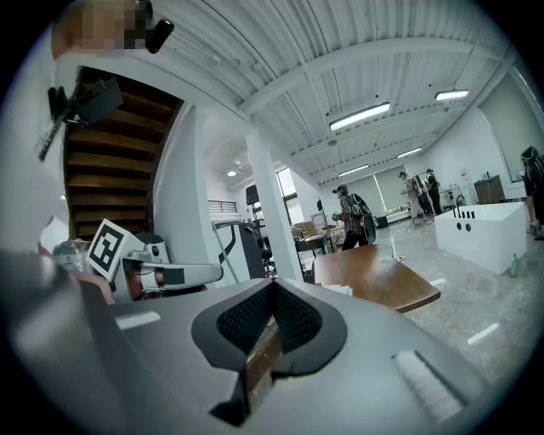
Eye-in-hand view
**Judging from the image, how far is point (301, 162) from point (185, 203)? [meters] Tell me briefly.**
The segment joining point (301, 162) and point (185, 203) has a length of 3.35 m.

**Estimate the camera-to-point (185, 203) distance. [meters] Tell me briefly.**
From where the picture was taken, point (185, 203) is about 1.01 m away.

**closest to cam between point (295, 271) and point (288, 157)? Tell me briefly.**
Of point (295, 271) and point (288, 157), the lower depth value goes to point (295, 271).

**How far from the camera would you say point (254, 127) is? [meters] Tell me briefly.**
The distance between the lens and point (254, 127) is 1.65 m.

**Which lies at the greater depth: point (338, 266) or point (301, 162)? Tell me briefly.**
Comparing point (338, 266) with point (301, 162), the object at greater depth is point (301, 162).

